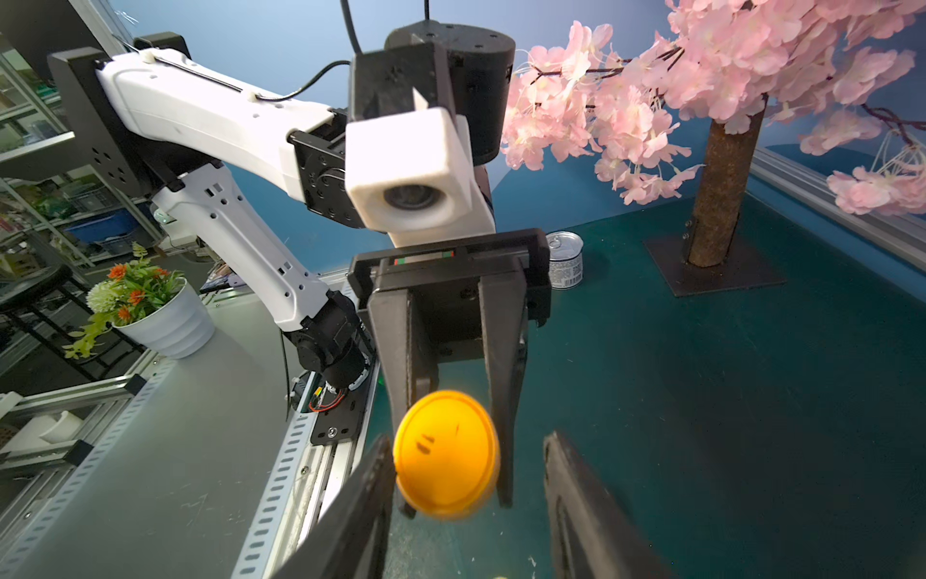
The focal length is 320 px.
The TCP must translate sideways to align with the lid @ [445, 451], by 6 millimeters left.
